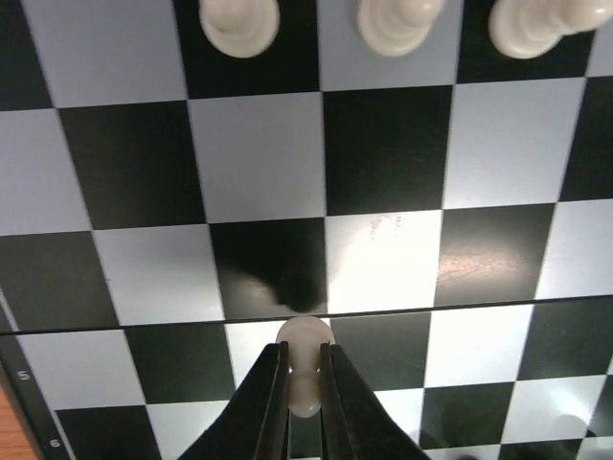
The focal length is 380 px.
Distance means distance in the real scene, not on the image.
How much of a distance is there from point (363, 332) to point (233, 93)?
0.078 metres

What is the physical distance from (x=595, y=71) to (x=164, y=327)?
13.2 centimetres

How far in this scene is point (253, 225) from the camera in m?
0.101

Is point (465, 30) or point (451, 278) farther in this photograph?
point (451, 278)

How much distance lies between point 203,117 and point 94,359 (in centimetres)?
8.5

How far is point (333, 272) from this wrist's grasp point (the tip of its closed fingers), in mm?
27

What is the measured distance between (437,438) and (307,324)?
0.081 meters

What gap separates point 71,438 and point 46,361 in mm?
35

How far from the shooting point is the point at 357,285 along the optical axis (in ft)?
0.358

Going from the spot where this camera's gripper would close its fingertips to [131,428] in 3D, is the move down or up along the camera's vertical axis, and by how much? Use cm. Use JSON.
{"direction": "down", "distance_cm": 3.5}

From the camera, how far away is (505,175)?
0.318ft

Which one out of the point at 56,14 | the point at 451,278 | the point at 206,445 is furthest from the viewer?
the point at 451,278

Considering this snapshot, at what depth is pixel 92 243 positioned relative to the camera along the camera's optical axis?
10.2 centimetres

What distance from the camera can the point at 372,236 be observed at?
0.337 ft

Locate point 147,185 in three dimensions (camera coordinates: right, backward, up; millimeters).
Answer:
(-40, -96, 12)

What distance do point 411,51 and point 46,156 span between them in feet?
0.300

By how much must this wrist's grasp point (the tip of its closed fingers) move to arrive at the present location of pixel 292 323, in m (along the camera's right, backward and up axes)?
(-0.003, -0.004, 0.010)

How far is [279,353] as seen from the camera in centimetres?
8.5

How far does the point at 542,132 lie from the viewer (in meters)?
0.093

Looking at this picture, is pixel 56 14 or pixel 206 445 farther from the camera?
pixel 56 14

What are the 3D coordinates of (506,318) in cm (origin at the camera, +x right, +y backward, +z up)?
(6.3, -11.6, -2.7)

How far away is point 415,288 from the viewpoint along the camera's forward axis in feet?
0.361

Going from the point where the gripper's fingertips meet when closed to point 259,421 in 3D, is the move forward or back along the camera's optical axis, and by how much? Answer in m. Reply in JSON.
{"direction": "back", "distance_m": 0.037}

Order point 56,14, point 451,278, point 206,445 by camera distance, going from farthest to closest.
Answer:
point 451,278
point 56,14
point 206,445

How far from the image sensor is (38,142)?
3.58 inches

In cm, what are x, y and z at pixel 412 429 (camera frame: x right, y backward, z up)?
(3.9, -13.4, -7.1)
